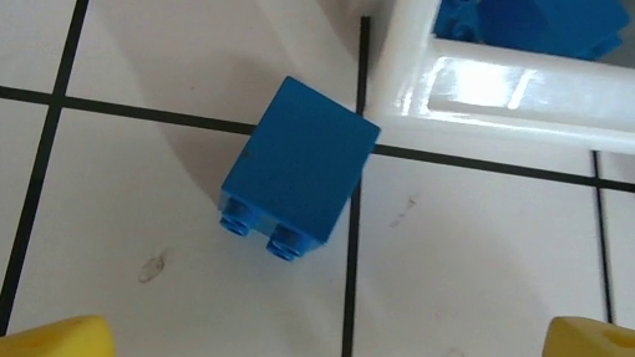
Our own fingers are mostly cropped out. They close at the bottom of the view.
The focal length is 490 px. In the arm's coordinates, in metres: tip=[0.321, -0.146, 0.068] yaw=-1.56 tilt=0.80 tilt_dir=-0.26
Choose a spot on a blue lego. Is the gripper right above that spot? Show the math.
Blue lego: pixel (456, 21)
Where the gripper would land: (272, 331)
Error right in the picture ≈ 0.057 m
Error up in the picture ≈ 0.102 m
Picture right, in the arm's axes = (cos(yaw), sin(yaw)) = (cos(-1.56), sin(-1.56)) = (0.011, -1.000)
Picture up, in the arm's axes = (-sin(yaw), cos(yaw)) = (1.000, 0.011)
Move = error right × picture right + error up × picture up = 0.057 × (0.011, -1.000) + 0.102 × (1.000, 0.011) = (0.103, -0.056) m
Goal = tip + move = (0.321, -0.146) + (0.103, -0.056) = (0.424, -0.202) m
Distance to move = √(0.103² + (-0.056)²) = 0.117 m
Lined up (within 0.02 m)? 0.117 ≥ 0.02, so no
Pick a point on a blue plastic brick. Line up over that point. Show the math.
Blue plastic brick: pixel (290, 183)
Where the gripper would land: (272, 331)
Error right in the picture ≈ -0.002 m
Error up in the picture ≈ 0.039 m
Picture right, in the arm's axes = (cos(yaw), sin(yaw)) = (cos(-1.56), sin(-1.56)) = (0.011, -1.000)
Picture up, in the arm's axes = (-sin(yaw), cos(yaw)) = (1.000, 0.011)
Move = error right × picture right + error up × picture up = -0.002 × (0.011, -1.000) + 0.039 × (1.000, 0.011) = (0.039, 0.002) m
Goal = tip + move = (0.321, -0.146) + (0.039, 0.002) = (0.360, -0.144) m
Distance to move = √(0.039² + 0.002²) = 0.039 m
Lined up already (within 0.02 m)? 0.039 ≥ 0.02, so no
